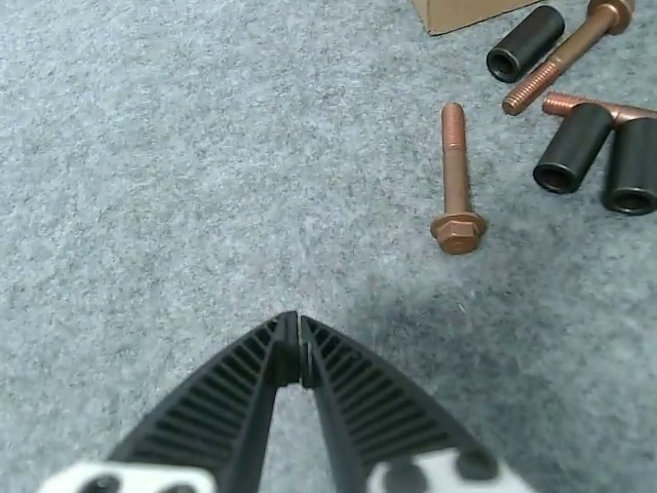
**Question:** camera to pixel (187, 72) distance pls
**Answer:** ~27.6cm

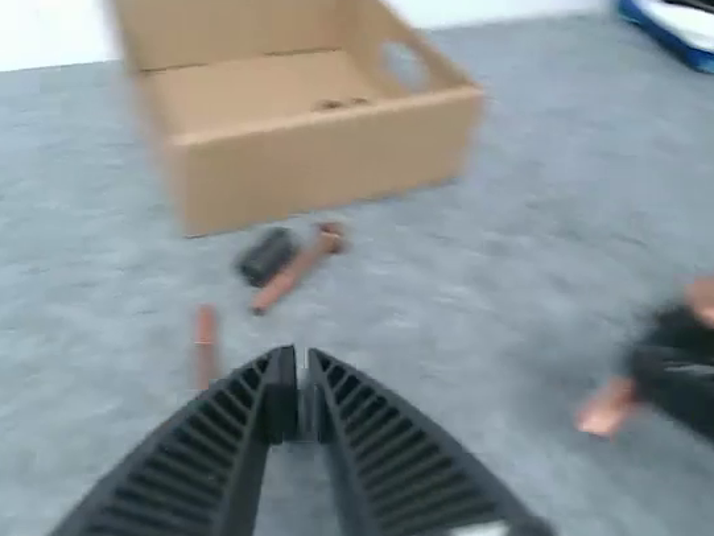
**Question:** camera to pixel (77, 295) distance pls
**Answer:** ~30.0cm

